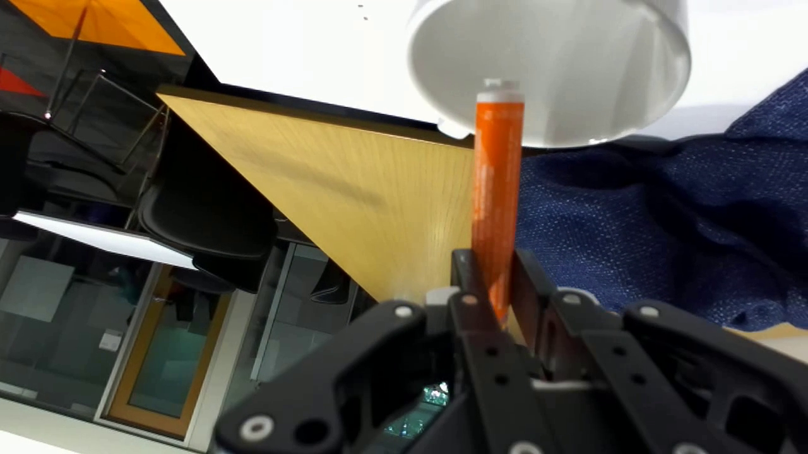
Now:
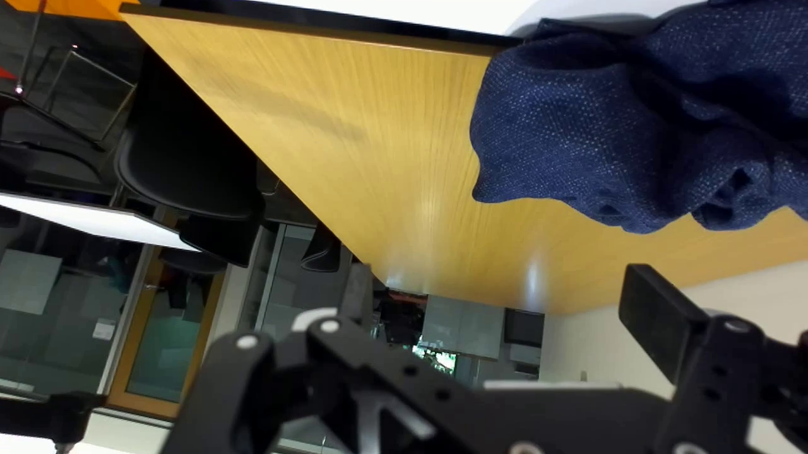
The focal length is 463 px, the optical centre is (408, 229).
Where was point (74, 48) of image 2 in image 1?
[103, 72]
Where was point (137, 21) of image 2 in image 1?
[172, 101]
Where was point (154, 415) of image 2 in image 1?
[155, 430]
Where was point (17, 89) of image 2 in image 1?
[47, 115]
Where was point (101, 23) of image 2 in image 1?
[131, 51]
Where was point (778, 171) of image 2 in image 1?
[791, 305]
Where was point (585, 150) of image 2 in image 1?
[601, 269]
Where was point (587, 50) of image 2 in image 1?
[605, 166]
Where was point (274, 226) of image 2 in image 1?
[285, 244]
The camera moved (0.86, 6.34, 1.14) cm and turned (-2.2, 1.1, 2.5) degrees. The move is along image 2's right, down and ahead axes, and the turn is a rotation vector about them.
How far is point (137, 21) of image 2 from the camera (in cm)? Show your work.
In image 1: (172, 101)
Lens distortion: small
Without the rotation = (172, 101) rotated by (2.2, -1.1, -2.5) degrees = (152, 91)
Parallax in y = 91 − 21 = 70 px
Pixels from centre = 91 − 229 = -138 px
Depth = (focal length × move down − pixels from centre × move ahead) ÷ parallax = (463 × 6.34 − (-138) × 1.14) ÷ 70 = (2935.42 − (-157.32)) ÷ 70 = 3092.74 ÷ 70 = 44.2 cm
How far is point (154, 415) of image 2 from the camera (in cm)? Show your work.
In image 1: (155, 430)
Lens distortion: small
Without the rotation = (155, 430) rotated by (2.2, -1.1, -2.5) degrees = (156, 422)
Parallax in y = 422 − 415 = 7 px, too small to triangulate
Depth by eye ≈ 440.5 cm
